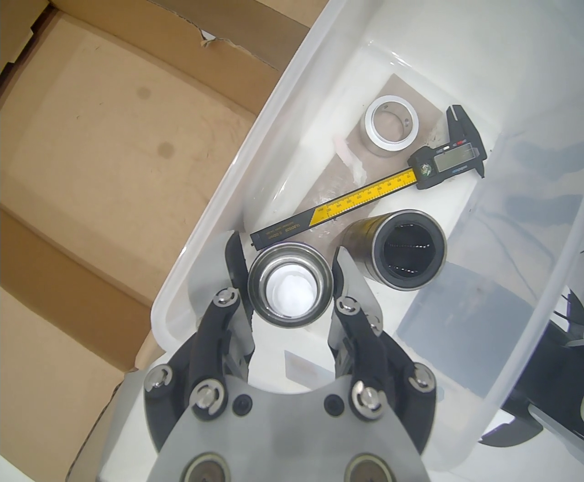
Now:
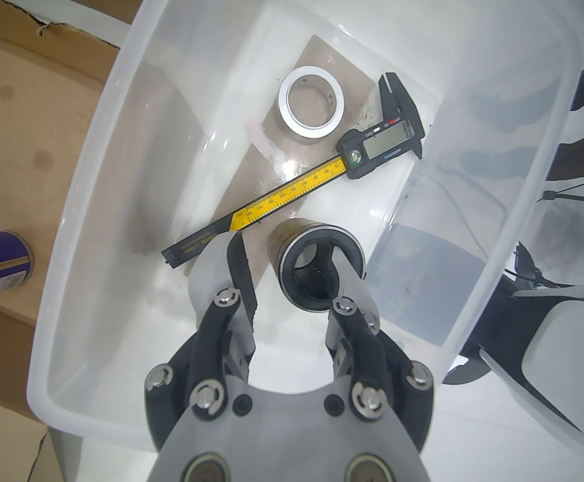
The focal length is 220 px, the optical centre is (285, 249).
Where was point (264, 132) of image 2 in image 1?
[347, 145]
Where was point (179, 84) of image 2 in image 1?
[308, 94]
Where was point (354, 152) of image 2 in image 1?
[425, 166]
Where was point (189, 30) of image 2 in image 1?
[326, 55]
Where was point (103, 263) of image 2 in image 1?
[233, 217]
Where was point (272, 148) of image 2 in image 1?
[352, 158]
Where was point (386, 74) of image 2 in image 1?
[452, 106]
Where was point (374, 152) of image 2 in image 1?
[443, 166]
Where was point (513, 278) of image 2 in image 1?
[566, 327]
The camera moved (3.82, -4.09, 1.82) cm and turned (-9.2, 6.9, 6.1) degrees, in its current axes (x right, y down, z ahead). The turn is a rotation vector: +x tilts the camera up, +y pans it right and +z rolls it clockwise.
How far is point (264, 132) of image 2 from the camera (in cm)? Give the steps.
Match in image 1: (347, 145)
Lens distortion: small
Corrected for the turn = (347, 145) rotated by (9.2, -6.9, -6.1) degrees = (310, 96)
Disparity in x = 310 − 264 = 46 px
Pixels from centre = 310 − 285 = 25 px
Depth = (focal length × move right − pixels from centre × move ahead) ÷ disparity = (220 × 3.82 − 25 × 1.82) ÷ 46 = (840.4 − 45.5) ÷ 46 = 794.9 ÷ 46 = 17.3 cm
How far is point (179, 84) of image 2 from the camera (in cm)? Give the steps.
Match in image 1: (308, 94)
Lens distortion: too large to triangulate
Estimated depth ≈ 10.1 cm
